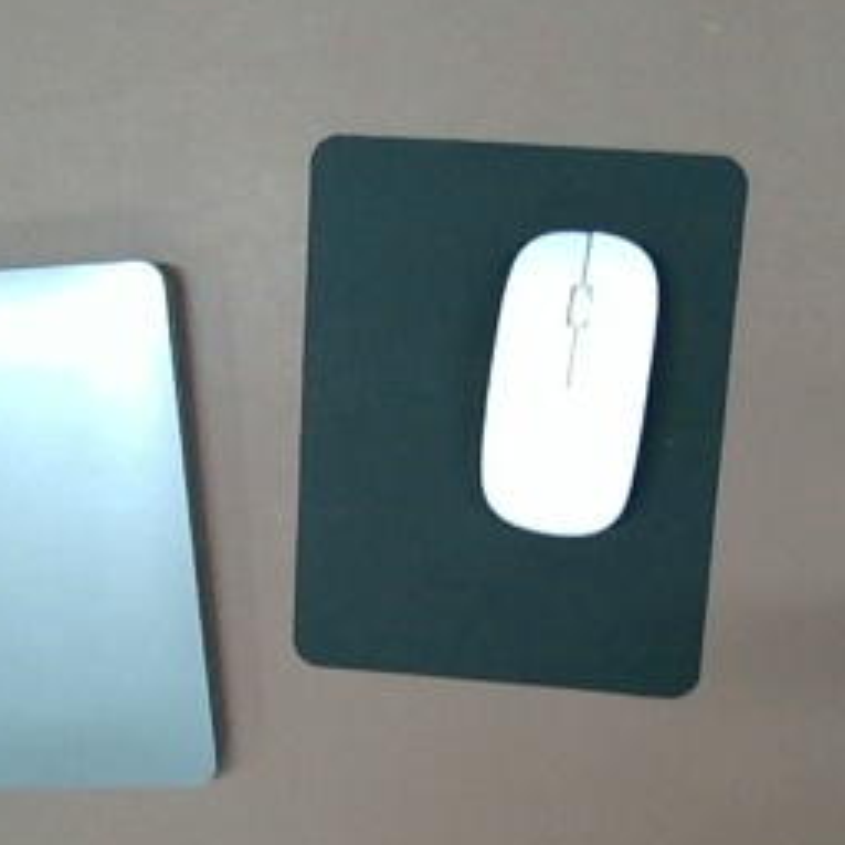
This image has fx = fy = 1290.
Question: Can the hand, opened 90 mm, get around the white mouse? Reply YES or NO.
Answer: YES.

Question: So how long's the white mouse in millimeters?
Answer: Roughly 114 mm.

